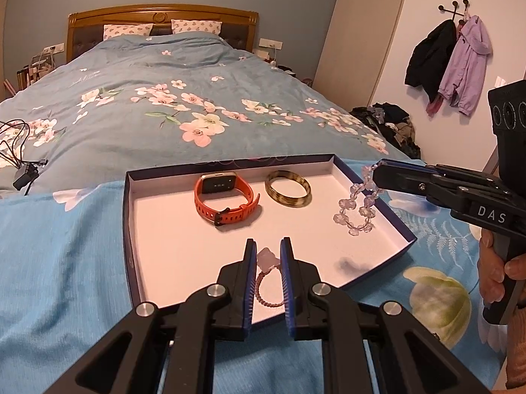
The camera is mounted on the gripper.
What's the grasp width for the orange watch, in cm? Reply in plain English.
About 6.8 cm, judging by the image.
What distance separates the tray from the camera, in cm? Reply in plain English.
It's roughly 19.7 cm from the lens.
